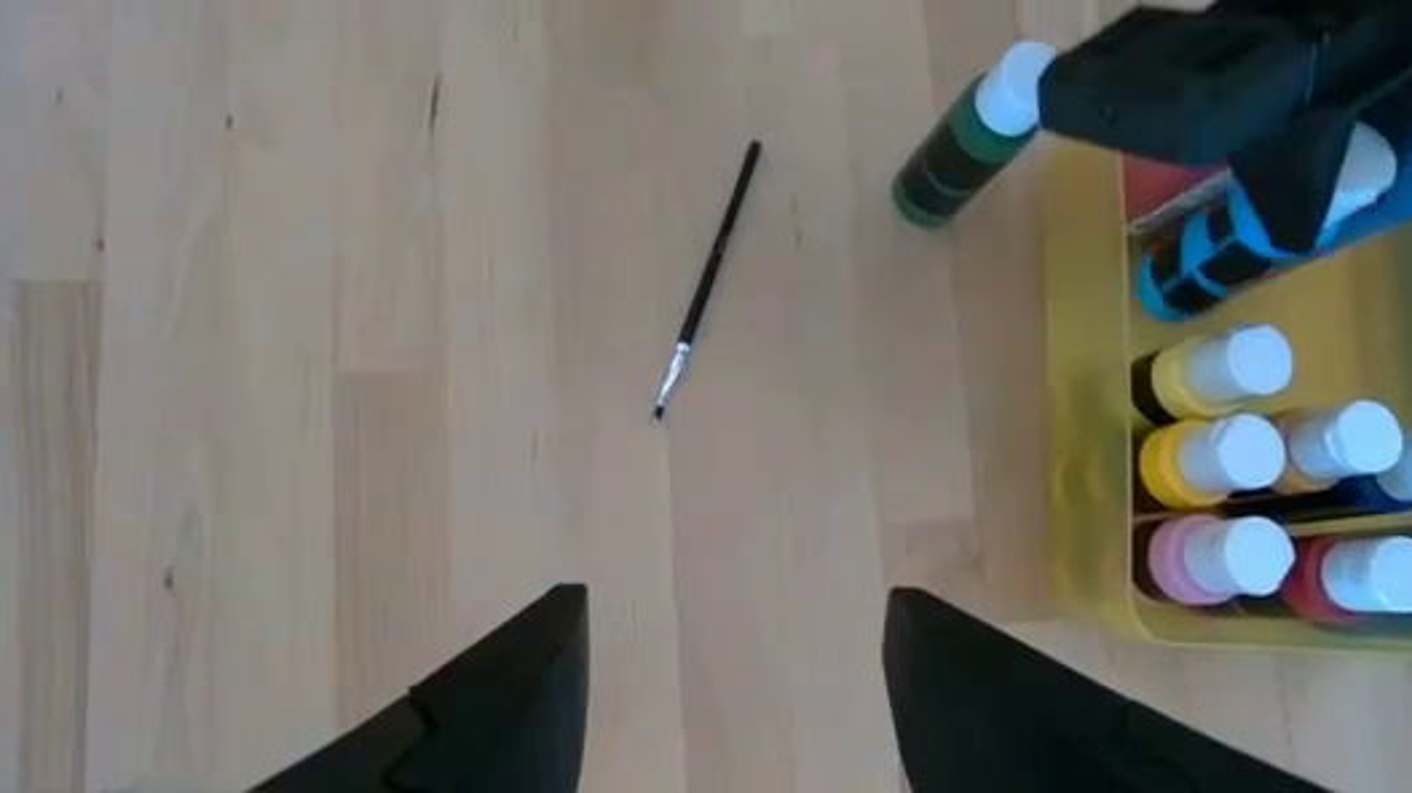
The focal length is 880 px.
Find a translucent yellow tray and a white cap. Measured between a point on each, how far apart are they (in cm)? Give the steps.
Translucent yellow tray: at (1399, 312), depth ≈ 43.1 cm
White cap: at (1375, 571), depth ≈ 30.7 cm
Offset in the image plane ≈ 16.3 cm
Depth offset = 43.1 − 30.7 = 12.4 cm
Distance = √(offset in the image plane² + depth offset²) = √(16.3² + 12.4²) = 20.5 cm
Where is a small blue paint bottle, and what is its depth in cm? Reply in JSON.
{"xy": [1220, 253], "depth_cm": 35.2}
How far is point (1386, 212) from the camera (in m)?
0.319
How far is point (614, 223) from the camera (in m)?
0.393
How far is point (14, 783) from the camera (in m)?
0.331
